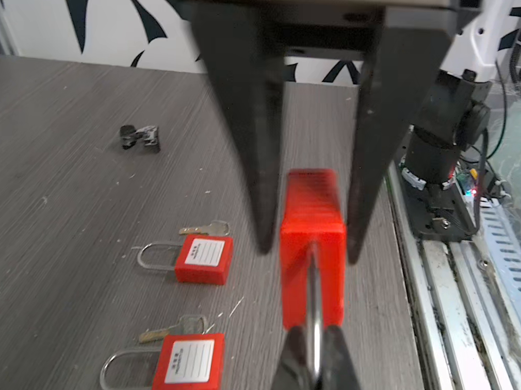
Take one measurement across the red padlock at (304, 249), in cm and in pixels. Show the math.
Real span ≈ 2.0 cm
Edges: (279, 249), (345, 249)
Span in the image = 345 − 279 = 66 px
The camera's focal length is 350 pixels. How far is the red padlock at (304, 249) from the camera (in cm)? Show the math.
Depth = focal length × real span ÷ span in the image = 350 × 2.0 ÷ 66 = 10.6 cm
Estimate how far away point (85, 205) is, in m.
0.386
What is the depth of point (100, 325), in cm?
28.7
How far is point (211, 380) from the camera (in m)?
0.245
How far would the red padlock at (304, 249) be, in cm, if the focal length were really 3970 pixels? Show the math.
Depth = focal length × real span ÷ span in the image = 3970 × 2.0 ÷ 66 = 120.3 cm
